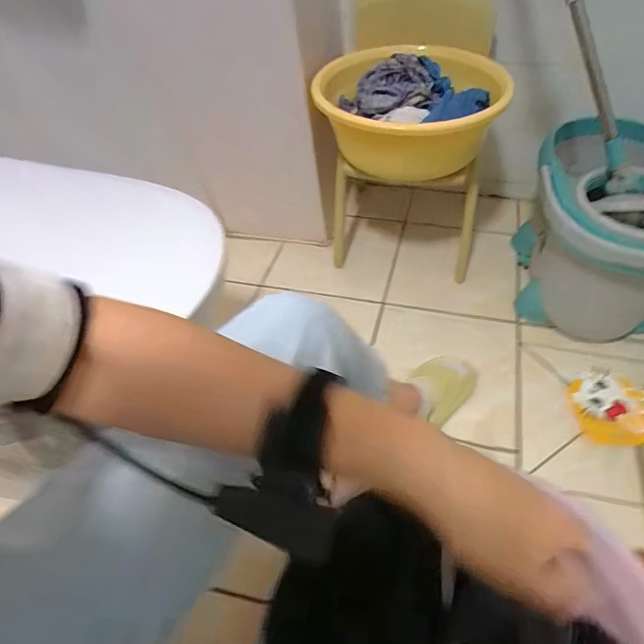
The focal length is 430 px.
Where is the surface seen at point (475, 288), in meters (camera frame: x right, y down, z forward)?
(0.378, -0.083, 1.005)

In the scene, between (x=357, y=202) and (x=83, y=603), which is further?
(x=357, y=202)

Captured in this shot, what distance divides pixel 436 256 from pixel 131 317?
94.5 cm

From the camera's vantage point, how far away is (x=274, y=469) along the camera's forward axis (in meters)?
0.253

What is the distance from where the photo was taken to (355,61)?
0.898m

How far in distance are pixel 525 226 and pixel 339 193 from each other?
1.588 feet

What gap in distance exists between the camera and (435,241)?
113.5 centimetres

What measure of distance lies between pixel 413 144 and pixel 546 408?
549mm

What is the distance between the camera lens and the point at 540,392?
81.3cm

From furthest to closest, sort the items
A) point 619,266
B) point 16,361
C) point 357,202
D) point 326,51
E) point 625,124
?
point 357,202 > point 326,51 > point 625,124 > point 619,266 > point 16,361

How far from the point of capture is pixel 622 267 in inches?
26.01

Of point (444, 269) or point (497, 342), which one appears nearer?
point (497, 342)

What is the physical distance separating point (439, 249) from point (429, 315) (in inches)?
9.59

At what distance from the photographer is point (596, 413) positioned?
763 millimetres

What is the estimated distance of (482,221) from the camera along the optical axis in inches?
44.14

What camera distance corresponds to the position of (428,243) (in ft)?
3.751

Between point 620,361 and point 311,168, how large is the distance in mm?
788

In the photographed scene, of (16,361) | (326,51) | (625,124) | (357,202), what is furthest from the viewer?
(357,202)

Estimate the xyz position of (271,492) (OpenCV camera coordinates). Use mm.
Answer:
(-27, 97, 253)

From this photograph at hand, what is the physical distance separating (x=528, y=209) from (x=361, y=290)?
55.4 cm

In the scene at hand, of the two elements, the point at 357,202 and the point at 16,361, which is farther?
the point at 357,202

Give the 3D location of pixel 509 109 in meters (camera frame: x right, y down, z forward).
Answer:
(0.531, -0.597, 1.140)

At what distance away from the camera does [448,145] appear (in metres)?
0.706
